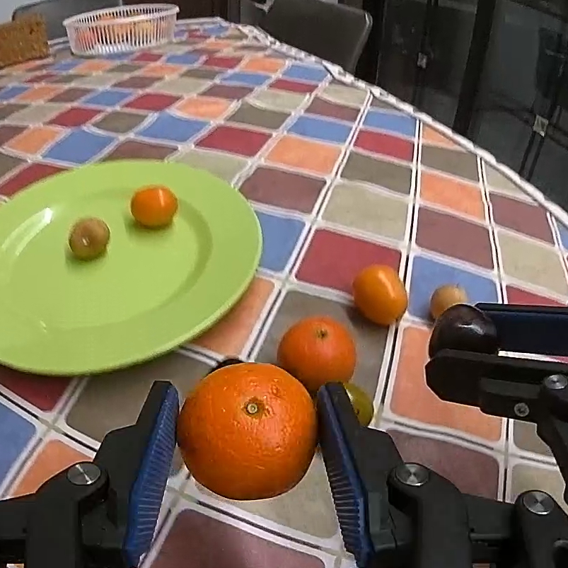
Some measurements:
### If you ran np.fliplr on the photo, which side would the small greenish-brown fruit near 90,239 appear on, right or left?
right

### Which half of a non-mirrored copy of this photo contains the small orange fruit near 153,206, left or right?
left

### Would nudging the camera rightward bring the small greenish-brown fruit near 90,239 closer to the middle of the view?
no

